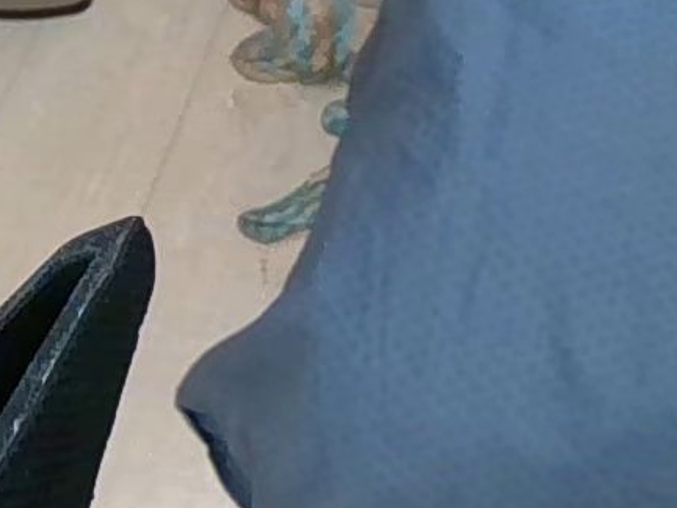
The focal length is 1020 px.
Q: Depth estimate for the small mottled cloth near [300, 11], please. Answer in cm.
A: approx. 124 centimetres
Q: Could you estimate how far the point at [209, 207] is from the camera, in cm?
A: approx. 116 centimetres
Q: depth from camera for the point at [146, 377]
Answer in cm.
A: approx. 106 centimetres
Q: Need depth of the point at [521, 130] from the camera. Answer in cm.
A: approx. 41 centimetres
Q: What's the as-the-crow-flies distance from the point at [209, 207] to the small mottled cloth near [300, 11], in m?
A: approx. 0.27 metres
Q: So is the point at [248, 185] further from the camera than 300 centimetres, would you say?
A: no
